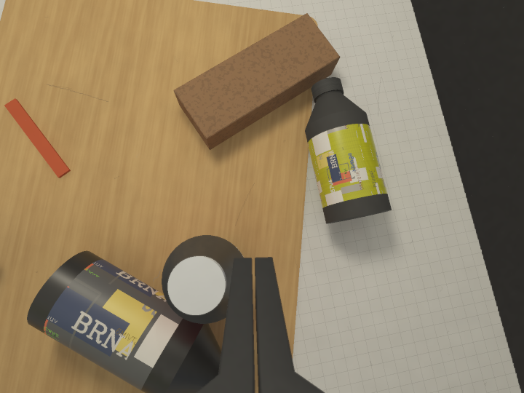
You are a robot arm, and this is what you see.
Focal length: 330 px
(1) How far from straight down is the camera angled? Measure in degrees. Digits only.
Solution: 10
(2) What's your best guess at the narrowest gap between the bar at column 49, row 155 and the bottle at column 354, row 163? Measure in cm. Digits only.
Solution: 23.6
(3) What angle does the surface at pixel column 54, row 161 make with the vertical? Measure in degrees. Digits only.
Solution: 90
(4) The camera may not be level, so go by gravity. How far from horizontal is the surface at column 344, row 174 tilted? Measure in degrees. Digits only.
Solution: 26
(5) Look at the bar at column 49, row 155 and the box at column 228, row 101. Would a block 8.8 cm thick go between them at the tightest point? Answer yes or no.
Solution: yes
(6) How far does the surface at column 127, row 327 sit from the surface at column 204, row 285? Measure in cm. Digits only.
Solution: 11.3
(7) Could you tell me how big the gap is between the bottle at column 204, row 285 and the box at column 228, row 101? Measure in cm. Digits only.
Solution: 9.3
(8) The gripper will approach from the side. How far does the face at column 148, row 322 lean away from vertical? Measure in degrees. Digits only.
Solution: 57
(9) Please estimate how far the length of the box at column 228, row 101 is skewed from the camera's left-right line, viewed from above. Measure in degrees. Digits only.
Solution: 34
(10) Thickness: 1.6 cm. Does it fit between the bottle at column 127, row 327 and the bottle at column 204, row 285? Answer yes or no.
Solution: no
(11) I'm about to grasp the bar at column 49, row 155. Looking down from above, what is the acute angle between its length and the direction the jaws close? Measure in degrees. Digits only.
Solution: 53
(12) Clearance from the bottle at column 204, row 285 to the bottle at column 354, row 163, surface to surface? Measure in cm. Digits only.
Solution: 8.4
